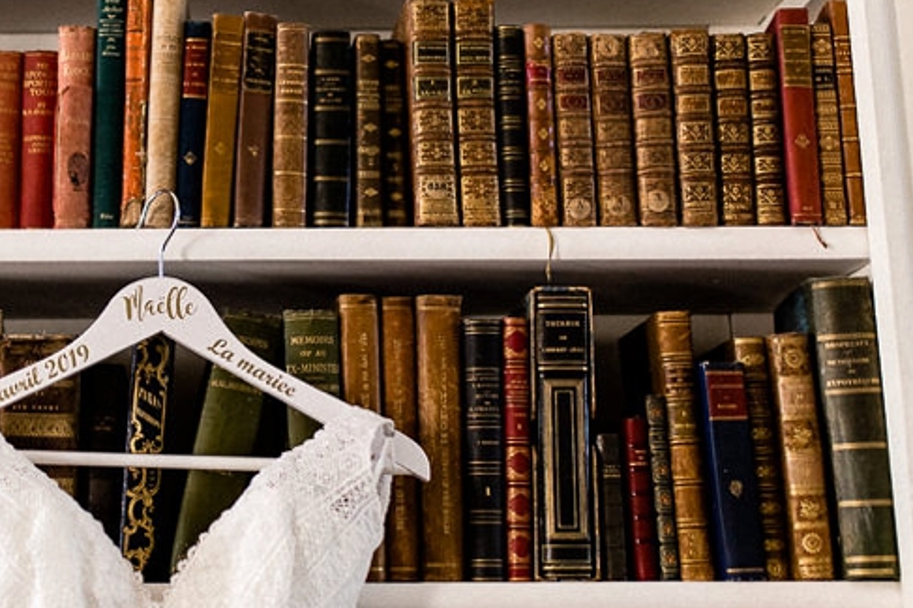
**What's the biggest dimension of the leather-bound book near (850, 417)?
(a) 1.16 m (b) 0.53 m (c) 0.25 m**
c

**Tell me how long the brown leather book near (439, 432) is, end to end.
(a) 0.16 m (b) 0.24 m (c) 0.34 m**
b

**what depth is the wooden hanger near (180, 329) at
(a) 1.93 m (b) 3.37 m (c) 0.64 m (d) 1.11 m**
a

